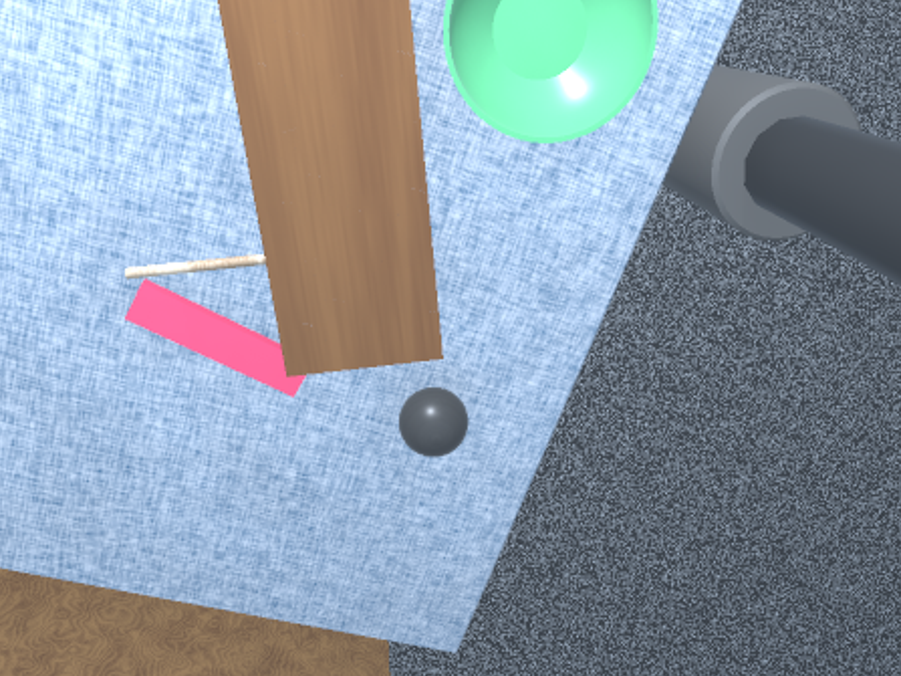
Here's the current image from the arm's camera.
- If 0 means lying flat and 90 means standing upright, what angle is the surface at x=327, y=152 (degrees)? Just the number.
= 0
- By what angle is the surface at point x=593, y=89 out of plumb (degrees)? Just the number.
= 48
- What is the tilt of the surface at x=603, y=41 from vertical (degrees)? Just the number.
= 56
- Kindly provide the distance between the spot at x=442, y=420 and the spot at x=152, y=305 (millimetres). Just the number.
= 178
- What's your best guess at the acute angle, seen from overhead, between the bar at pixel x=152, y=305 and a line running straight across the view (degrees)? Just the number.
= 31
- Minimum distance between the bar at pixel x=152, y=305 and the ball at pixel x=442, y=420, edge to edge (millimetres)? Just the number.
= 60
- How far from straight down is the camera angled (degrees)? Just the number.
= 23
